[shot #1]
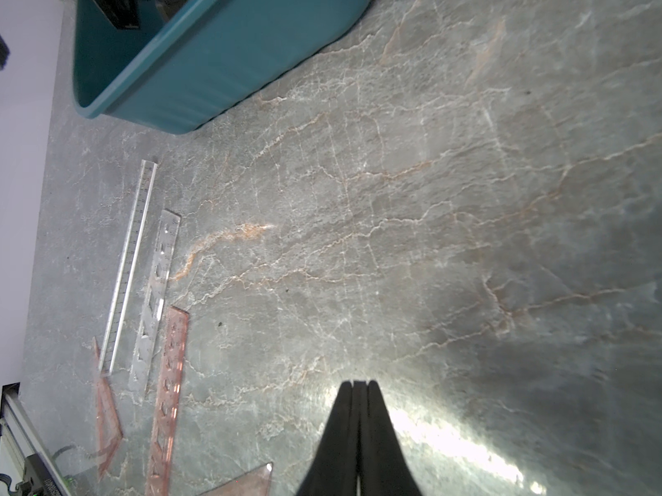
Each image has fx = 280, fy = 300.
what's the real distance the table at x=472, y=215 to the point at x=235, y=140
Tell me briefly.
About 0.174 m, straight-line.
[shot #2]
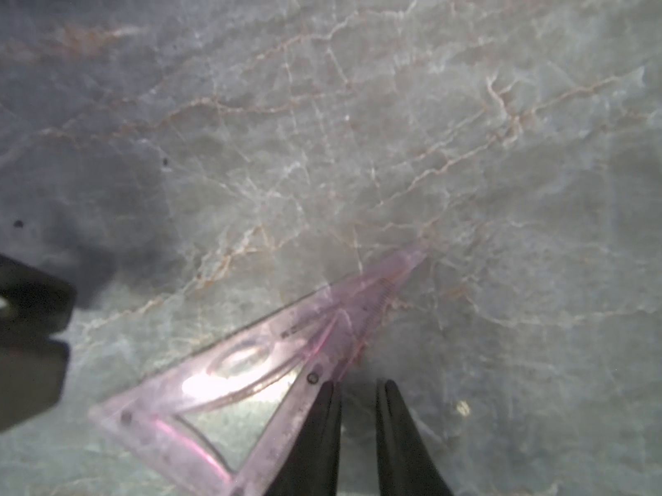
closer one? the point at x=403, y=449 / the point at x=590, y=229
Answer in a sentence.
Pretty sure it's the point at x=403, y=449.
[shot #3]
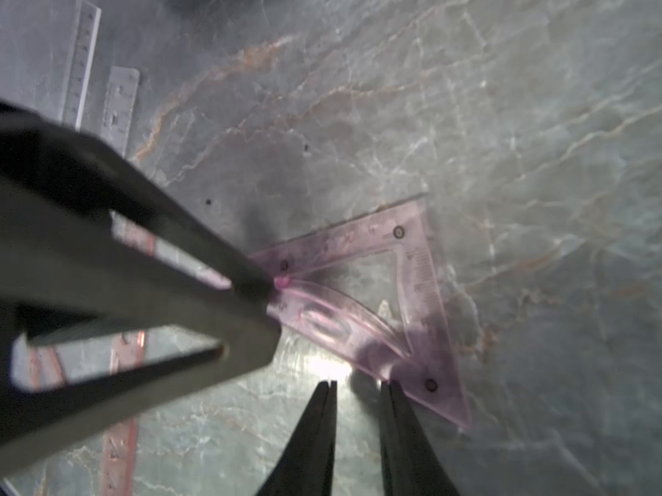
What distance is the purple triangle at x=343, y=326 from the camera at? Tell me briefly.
About 0.108 m.
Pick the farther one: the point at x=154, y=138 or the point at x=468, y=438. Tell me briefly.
Probably the point at x=154, y=138.
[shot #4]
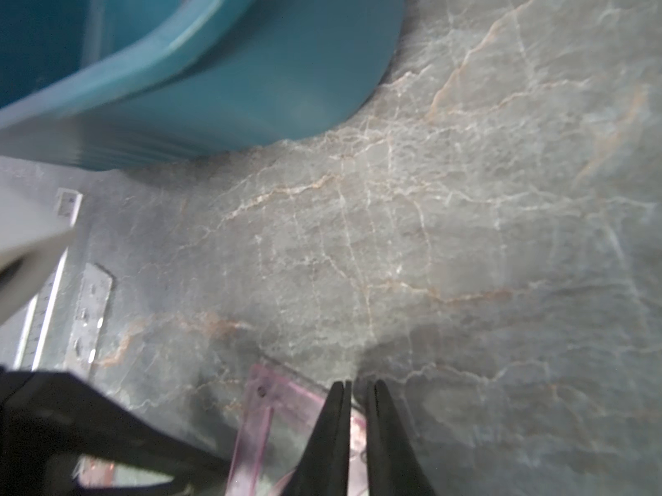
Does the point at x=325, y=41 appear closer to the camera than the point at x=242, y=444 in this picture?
Yes
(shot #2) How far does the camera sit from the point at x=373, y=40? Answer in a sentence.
It's about 0.096 m away.
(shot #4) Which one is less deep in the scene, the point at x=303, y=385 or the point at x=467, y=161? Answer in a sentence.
The point at x=467, y=161 is closer to the camera.
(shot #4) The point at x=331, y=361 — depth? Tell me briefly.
0.109 m from the camera.
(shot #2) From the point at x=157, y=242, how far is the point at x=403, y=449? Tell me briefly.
Just about 0.103 m.
